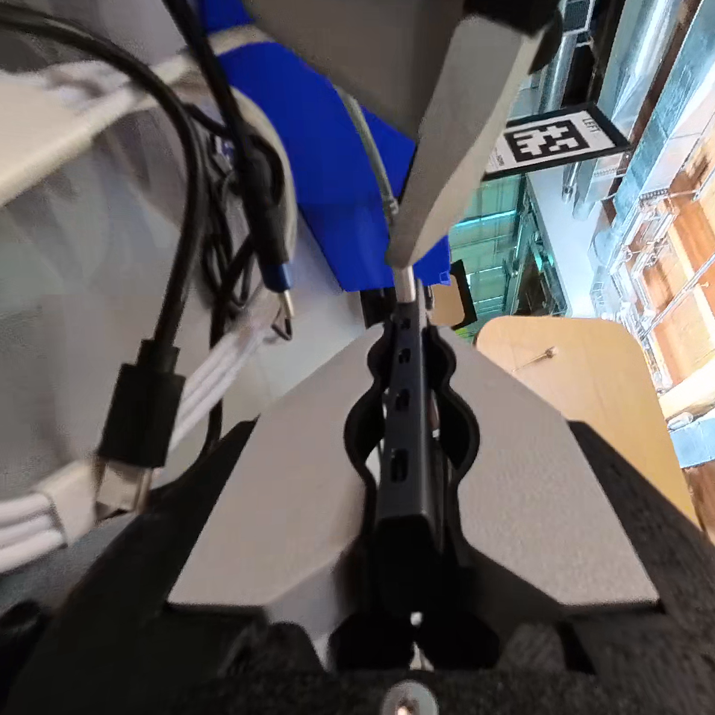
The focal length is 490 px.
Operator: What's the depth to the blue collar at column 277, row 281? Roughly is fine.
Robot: 12 centimeters
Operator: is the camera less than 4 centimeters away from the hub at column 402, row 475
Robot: no
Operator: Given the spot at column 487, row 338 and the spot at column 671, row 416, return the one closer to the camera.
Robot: the spot at column 487, row 338
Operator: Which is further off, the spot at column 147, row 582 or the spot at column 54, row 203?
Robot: the spot at column 54, row 203
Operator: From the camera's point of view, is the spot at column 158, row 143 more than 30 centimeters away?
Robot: no
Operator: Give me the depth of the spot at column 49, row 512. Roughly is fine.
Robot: 8 centimeters
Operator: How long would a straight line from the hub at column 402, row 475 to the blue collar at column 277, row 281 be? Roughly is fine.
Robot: 6 centimeters
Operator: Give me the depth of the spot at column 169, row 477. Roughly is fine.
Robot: 13 centimeters
